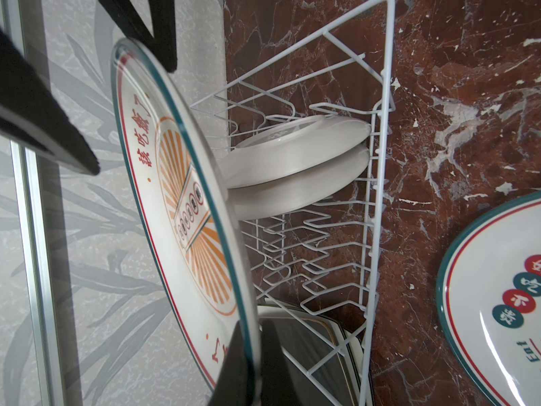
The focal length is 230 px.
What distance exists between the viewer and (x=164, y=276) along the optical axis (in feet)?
0.681

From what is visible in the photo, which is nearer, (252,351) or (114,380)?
(252,351)

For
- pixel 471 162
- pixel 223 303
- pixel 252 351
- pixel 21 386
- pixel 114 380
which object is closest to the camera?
pixel 252 351

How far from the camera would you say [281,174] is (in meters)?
0.198

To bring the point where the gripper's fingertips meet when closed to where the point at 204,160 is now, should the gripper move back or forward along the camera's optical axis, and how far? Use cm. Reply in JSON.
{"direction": "back", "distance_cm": 3.1}

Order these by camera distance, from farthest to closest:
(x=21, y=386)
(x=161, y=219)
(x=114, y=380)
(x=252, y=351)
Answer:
(x=114, y=380), (x=21, y=386), (x=161, y=219), (x=252, y=351)

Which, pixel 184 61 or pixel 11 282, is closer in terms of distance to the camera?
pixel 11 282

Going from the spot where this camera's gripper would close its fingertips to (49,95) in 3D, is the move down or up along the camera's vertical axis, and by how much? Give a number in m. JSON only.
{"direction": "up", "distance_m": 0.079}

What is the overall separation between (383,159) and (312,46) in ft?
0.865

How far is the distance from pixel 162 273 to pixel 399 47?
33.9 cm

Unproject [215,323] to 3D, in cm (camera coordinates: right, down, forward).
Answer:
(-3.5, 7.1, 14.1)

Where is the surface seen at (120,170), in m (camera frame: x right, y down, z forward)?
(-0.325, -0.065, 0.473)

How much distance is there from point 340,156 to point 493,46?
0.158 metres

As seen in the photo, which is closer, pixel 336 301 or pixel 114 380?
pixel 336 301

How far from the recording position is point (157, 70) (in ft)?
0.243

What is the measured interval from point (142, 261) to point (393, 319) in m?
0.495

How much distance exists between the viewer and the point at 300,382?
378mm

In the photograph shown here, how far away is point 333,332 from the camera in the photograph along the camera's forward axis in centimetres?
32.1

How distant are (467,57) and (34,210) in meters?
0.623

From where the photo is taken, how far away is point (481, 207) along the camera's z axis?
22.5 cm

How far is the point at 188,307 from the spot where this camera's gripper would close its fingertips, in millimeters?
105

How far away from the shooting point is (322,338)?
317mm

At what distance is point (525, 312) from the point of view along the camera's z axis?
0.669ft

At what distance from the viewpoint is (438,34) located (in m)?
0.237

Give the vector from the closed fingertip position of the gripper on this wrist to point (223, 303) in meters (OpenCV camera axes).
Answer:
(-0.020, 0.003, 0.033)

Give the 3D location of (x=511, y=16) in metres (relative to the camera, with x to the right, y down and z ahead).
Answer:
(0.198, -0.144, 0.201)

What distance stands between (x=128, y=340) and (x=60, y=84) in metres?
0.514
